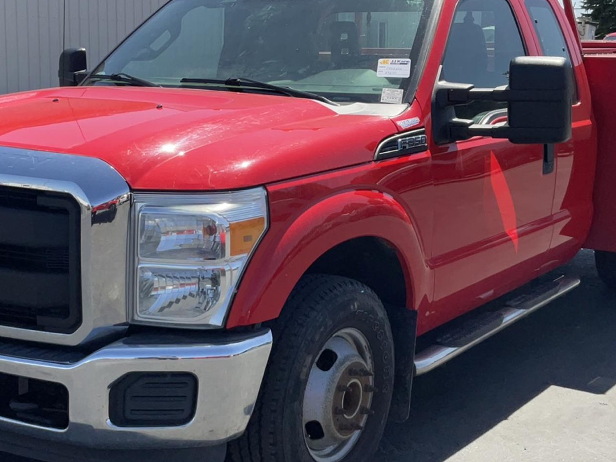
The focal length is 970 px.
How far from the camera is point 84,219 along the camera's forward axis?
2807 millimetres

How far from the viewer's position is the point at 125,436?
114 inches

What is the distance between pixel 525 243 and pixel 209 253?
7.58 feet

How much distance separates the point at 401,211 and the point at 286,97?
0.67 m

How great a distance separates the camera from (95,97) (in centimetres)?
393

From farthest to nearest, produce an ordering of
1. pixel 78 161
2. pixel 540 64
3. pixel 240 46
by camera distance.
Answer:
pixel 240 46
pixel 540 64
pixel 78 161

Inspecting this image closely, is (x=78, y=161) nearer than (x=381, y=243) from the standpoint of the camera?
Yes

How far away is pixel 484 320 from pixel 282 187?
1.85 metres

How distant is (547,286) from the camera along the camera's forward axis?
5.31m

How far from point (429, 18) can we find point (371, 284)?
3.90 feet

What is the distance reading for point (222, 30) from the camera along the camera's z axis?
14.8ft

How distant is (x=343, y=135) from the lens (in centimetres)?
345

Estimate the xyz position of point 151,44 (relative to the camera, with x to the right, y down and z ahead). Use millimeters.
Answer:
(-764, -909, 4687)

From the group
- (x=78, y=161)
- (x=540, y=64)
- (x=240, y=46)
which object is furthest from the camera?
(x=240, y=46)

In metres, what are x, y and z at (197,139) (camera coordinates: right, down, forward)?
(-0.36, -0.30, 3.13)

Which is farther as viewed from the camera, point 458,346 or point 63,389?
point 458,346

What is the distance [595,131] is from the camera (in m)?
5.43

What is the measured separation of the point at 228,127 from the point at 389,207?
69cm

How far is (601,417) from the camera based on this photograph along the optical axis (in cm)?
451

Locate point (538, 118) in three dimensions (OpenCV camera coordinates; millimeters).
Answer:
(867, -426, 3668)

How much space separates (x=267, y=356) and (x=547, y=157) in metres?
2.36

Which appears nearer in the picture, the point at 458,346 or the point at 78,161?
the point at 78,161

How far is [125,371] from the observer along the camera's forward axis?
2.84 metres
